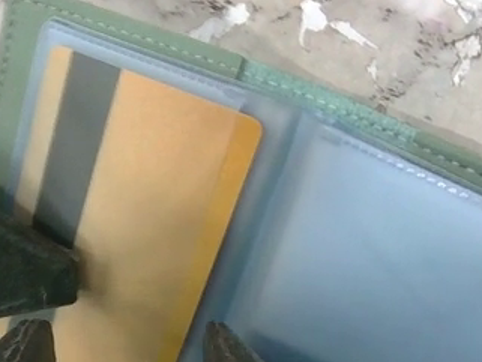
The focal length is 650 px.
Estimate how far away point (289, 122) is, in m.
0.136
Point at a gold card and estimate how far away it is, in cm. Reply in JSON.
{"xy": [138, 155], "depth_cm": 15.2}
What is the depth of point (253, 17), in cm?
15.4
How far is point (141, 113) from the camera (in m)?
0.149
